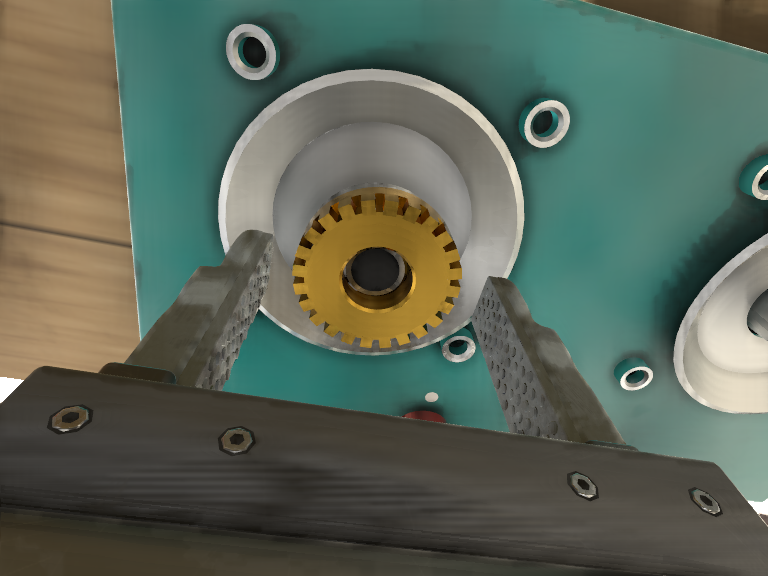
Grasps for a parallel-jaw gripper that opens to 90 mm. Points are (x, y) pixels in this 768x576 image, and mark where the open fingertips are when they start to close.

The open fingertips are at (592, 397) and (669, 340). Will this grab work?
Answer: No

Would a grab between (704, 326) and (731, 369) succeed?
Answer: No

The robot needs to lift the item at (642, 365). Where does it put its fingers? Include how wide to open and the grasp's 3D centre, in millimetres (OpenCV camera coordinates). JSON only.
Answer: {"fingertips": [[624, 334], [637, 403]], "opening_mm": 57, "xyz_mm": [144, 48, 247]}

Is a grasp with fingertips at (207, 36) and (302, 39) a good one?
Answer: Yes

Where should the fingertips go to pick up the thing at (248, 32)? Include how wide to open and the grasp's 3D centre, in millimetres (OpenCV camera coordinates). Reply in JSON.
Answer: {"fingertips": [[183, 75], [330, 23]], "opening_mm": 61, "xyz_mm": [-49, -90, 161]}

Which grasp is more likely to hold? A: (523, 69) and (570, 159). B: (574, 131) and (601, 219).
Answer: A

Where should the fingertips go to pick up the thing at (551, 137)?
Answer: [[518, 71], [561, 167]]

